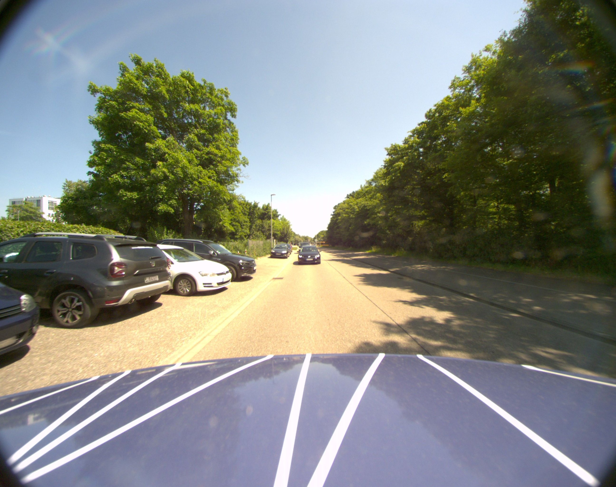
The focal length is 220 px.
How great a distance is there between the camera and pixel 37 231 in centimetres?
720

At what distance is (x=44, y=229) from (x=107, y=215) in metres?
11.6

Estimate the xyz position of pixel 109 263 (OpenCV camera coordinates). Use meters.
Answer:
(-3.66, 0.32, 3.96)

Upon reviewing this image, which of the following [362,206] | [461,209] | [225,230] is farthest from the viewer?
[362,206]

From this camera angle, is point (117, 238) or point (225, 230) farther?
point (225, 230)

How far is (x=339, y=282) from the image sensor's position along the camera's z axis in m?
8.91

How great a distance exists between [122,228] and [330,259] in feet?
61.0

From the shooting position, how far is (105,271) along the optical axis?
151 inches

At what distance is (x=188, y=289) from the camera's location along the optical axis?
242 inches

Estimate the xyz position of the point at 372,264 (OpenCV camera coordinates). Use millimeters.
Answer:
(4817, 1388, 16402)

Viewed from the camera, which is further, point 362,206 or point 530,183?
point 362,206

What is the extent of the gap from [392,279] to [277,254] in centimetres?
1414

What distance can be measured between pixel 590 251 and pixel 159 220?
78.3 feet

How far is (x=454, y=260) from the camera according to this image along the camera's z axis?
15310mm

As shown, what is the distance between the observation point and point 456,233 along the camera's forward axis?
47.4ft

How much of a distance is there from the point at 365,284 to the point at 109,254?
758 cm

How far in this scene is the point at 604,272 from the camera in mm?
7823

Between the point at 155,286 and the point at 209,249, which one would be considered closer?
the point at 155,286

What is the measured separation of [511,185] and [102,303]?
52.4ft

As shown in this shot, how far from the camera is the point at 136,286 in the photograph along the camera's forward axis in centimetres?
433

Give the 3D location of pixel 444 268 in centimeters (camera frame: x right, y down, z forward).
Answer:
(763, 128, 1216)

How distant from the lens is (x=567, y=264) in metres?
10.8

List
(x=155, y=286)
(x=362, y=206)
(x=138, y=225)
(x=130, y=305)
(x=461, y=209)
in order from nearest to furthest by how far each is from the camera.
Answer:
(x=130, y=305) → (x=155, y=286) → (x=138, y=225) → (x=461, y=209) → (x=362, y=206)
